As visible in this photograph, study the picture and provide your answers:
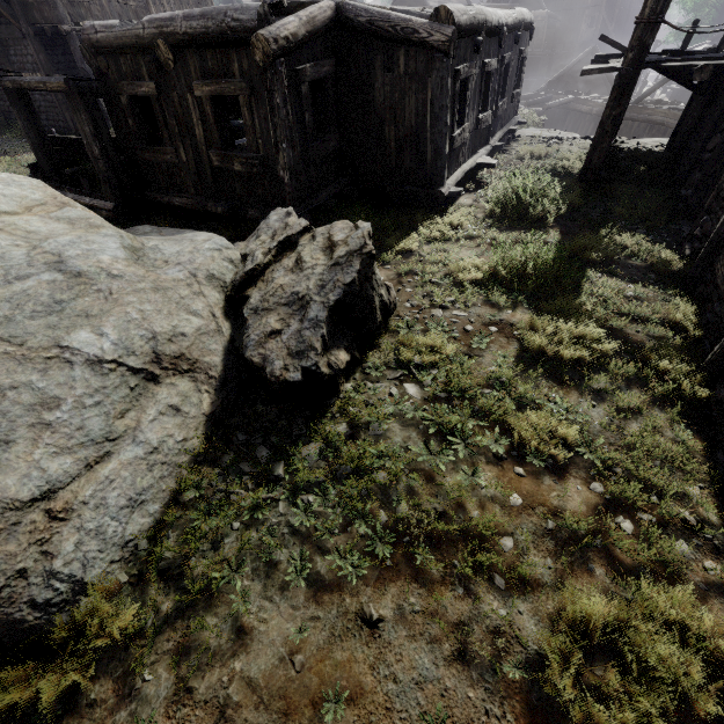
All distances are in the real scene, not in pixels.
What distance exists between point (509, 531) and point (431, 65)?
8059mm

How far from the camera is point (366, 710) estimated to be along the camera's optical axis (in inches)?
91.0

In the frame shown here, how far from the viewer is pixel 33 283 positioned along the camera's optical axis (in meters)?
3.60

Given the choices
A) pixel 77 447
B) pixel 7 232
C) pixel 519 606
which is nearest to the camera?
pixel 519 606

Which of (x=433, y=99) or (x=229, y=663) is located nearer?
(x=229, y=663)

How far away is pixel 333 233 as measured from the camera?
4631 mm

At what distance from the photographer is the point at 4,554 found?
2502mm

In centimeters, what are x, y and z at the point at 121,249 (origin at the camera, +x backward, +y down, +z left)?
(-436, -132, 282)

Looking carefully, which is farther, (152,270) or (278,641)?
(152,270)

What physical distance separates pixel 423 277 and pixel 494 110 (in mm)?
8178

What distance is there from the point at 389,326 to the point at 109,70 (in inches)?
323

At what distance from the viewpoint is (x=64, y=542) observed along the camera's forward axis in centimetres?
273

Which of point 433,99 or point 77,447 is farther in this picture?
point 433,99

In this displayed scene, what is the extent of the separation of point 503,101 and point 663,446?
1197 centimetres

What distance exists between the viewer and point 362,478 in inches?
134

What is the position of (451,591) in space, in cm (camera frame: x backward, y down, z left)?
(-279, 174, -68)

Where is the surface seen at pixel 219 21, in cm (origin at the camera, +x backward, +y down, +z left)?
(-609, -556, 232)

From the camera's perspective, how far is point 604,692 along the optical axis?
2.30 meters

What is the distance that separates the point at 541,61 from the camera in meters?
46.0

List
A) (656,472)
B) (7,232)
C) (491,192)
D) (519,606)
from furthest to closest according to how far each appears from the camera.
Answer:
(491,192), (7,232), (656,472), (519,606)

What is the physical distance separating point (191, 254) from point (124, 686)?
13.9ft

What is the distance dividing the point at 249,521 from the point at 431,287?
4.35m

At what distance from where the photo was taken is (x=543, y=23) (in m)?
40.1
